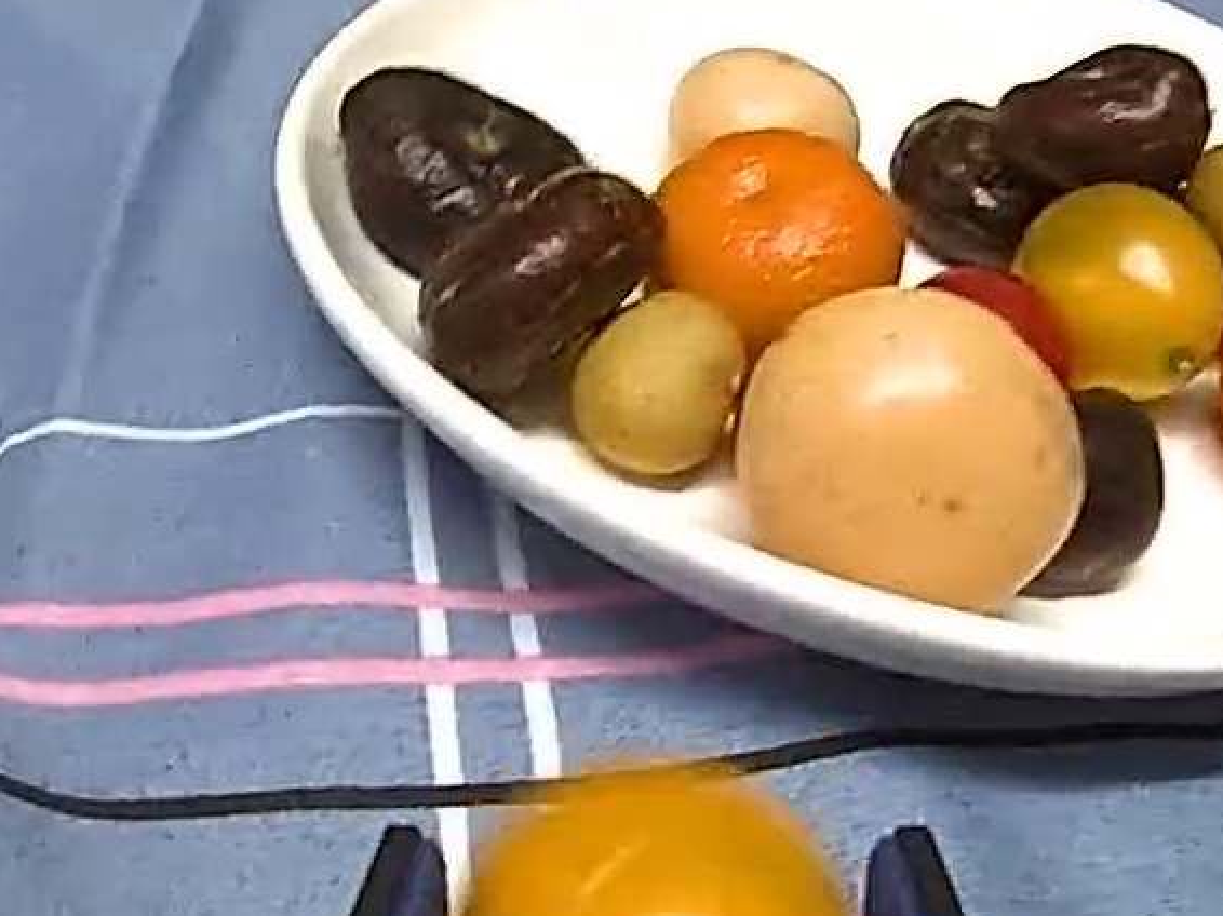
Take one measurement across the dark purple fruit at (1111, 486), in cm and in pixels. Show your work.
Actual size ≈ 3.0 cm
Edges: (1085, 595), (1132, 402)
Size in pixels = √((1132 - 1085)² + (595 - 402)²) = 199 px
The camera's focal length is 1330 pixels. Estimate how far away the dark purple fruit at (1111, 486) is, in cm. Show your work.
Depth = focal length × actual size / size in pixels = 1330 × 3.0 / 199 = 20.1 cm
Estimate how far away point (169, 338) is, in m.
0.230
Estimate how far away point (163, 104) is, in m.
0.283
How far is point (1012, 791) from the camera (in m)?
0.180
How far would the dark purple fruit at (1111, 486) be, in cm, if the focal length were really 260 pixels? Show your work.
Depth = focal length × actual size / size in pixels = 260 × 3.0 / 199 = 3.9 cm
